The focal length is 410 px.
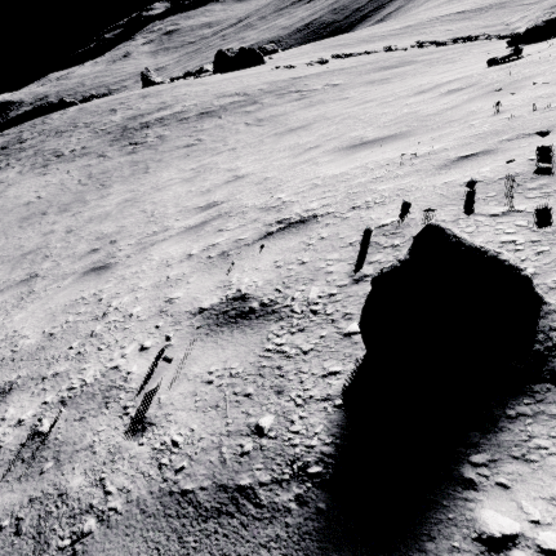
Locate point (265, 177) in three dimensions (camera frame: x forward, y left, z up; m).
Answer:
(6.41, 0.23, 1.61)

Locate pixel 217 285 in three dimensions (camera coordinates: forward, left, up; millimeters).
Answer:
(2738, 417, -41)

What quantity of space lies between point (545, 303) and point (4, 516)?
219 cm

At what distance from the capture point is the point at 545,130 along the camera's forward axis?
245 centimetres

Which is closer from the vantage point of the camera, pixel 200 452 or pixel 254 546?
pixel 254 546

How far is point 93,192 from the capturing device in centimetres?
1247

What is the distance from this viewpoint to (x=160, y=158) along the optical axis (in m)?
13.6

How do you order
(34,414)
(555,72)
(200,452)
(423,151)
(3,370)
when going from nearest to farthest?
(200,452), (34,414), (3,370), (423,151), (555,72)

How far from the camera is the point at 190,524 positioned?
130 cm

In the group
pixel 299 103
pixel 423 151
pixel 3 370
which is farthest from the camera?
pixel 299 103

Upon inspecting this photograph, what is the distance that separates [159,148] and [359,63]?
1239 centimetres

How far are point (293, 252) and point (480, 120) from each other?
294cm

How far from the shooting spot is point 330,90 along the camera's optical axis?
47.0 ft

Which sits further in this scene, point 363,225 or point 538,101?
point 538,101

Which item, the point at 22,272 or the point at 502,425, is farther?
the point at 22,272

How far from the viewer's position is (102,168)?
51.4 ft

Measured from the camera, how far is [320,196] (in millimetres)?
3624

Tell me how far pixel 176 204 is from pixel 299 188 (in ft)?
11.4

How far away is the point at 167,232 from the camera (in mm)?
5824

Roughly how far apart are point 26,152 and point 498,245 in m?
36.6

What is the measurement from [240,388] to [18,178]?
25199 millimetres

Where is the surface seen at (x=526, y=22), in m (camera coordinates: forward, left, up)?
(31.30, -18.37, 19.17)

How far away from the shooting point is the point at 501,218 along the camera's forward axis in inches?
78.1
